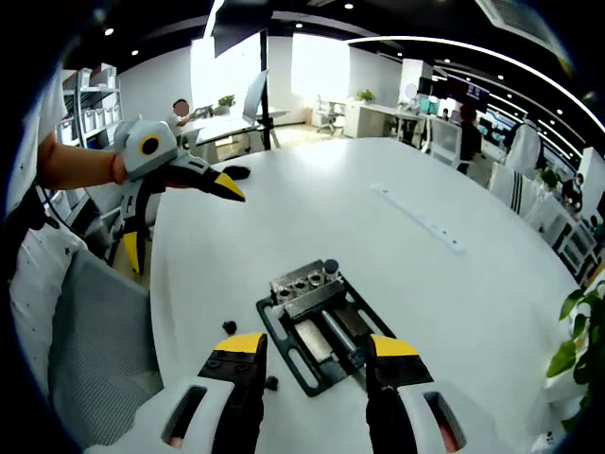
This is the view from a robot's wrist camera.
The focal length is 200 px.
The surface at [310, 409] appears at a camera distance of 6.7 in.
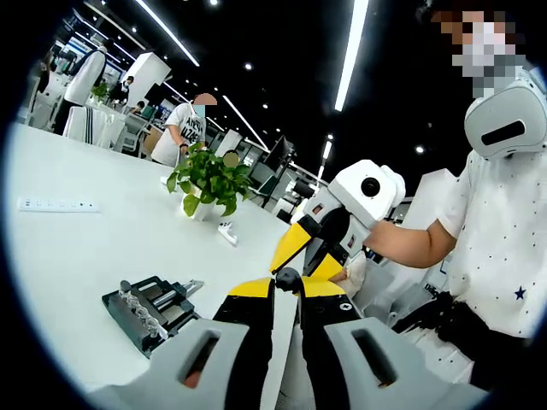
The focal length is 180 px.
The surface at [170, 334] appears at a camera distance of 7.3 in.
